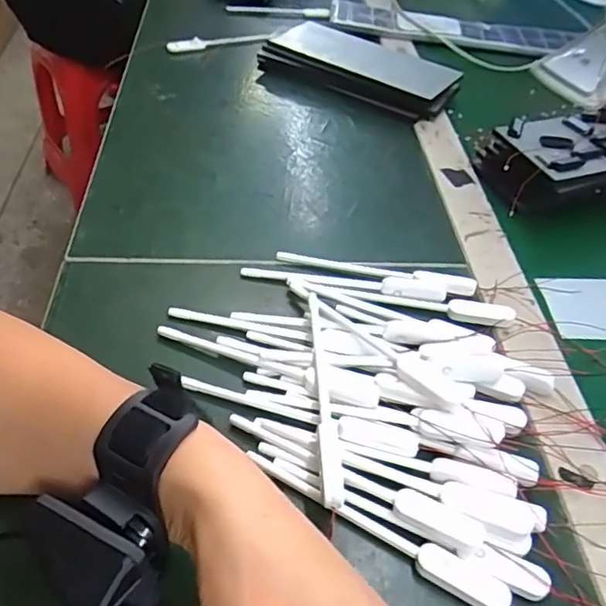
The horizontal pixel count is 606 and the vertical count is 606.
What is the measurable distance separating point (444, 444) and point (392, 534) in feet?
0.194

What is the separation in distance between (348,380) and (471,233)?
200 mm

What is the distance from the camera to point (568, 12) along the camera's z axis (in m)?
0.791

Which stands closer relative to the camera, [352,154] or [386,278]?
[386,278]

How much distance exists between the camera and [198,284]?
41.4cm

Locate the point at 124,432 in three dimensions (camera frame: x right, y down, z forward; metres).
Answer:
(-0.072, 0.052, 0.237)

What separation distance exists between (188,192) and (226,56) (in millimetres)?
256

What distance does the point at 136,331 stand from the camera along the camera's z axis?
0.383 metres

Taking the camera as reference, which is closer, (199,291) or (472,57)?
(199,291)

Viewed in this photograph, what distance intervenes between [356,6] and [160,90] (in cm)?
32.0

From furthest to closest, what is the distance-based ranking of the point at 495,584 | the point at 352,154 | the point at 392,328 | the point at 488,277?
the point at 352,154 > the point at 488,277 > the point at 392,328 > the point at 495,584

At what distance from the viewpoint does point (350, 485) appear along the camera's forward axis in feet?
1.018

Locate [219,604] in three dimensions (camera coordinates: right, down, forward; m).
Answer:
(-0.028, 0.100, 0.196)

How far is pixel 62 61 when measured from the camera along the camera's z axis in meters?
1.290

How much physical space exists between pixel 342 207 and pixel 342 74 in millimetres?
203

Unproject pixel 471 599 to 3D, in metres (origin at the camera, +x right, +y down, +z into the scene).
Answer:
(0.078, 0.138, 0.275)

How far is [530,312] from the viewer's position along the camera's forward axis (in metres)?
0.416

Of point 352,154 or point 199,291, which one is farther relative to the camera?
point 352,154

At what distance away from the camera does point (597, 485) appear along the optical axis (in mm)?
329

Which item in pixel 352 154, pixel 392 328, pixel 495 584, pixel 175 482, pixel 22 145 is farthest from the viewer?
pixel 22 145

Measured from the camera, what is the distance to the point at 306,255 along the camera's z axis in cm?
43.9

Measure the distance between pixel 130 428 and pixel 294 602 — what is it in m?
0.093

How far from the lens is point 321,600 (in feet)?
0.646
